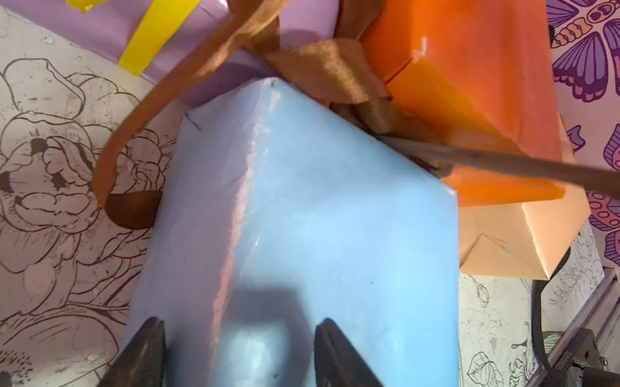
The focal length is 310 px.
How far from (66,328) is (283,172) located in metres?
0.11

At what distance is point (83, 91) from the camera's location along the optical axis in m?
0.13

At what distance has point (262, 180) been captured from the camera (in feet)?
0.32

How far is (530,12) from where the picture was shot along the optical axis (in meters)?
0.21

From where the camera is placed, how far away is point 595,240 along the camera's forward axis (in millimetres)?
669

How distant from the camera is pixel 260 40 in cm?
11.1

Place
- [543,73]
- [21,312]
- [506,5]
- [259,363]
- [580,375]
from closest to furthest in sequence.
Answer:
[259,363], [21,312], [506,5], [543,73], [580,375]

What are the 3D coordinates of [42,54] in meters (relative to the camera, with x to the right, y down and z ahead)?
(-0.125, -0.061, 0.119)

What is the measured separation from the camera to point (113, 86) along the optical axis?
140mm

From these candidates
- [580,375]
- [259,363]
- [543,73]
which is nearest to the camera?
[259,363]

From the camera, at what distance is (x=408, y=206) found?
0.486ft

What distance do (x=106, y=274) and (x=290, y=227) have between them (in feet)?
0.31

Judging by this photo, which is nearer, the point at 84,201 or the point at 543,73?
the point at 84,201

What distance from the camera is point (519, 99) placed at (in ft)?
0.56

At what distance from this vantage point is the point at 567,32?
24.91 inches

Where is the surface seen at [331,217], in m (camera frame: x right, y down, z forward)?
(0.006, 0.007, 0.116)

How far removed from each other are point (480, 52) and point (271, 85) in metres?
0.10

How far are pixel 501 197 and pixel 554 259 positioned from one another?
0.14 metres

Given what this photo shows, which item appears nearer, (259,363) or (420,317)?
(259,363)

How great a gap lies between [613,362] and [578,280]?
0.11 m

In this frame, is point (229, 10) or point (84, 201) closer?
point (229, 10)

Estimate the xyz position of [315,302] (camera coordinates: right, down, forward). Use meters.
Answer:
(0.001, 0.032, 0.107)

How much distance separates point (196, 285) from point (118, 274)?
7.0cm
